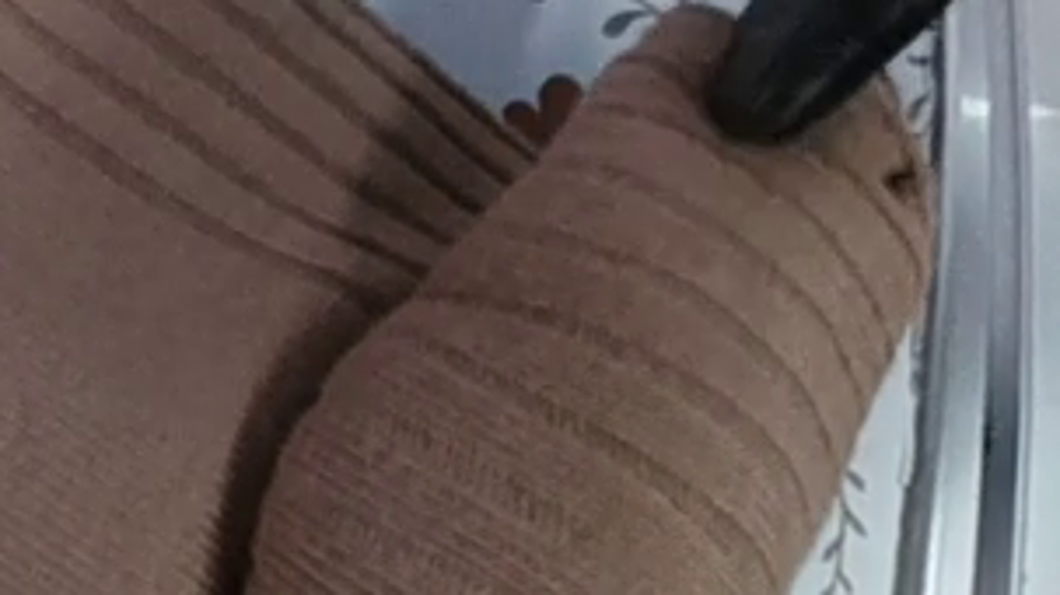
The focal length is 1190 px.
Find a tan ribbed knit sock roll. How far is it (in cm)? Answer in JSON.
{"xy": [547, 502], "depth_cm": 7.5}
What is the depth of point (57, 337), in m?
0.091
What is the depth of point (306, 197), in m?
0.111
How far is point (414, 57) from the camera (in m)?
0.125
